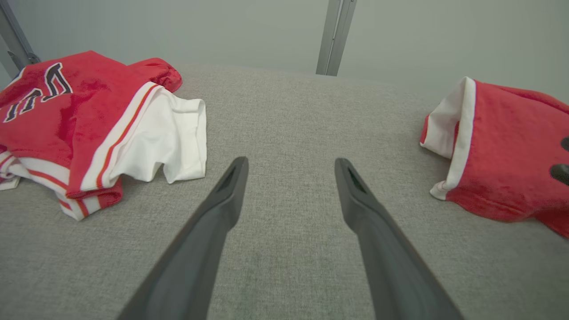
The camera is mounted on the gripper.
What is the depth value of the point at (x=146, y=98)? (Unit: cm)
approx. 23.4 cm
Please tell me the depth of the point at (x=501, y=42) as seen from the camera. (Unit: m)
approx. 0.630 m
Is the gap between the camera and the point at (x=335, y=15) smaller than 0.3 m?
no
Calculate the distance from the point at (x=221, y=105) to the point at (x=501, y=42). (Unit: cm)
approx. 87.4 cm
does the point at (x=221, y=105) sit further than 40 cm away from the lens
no
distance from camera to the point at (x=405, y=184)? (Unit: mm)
approx. 206 mm
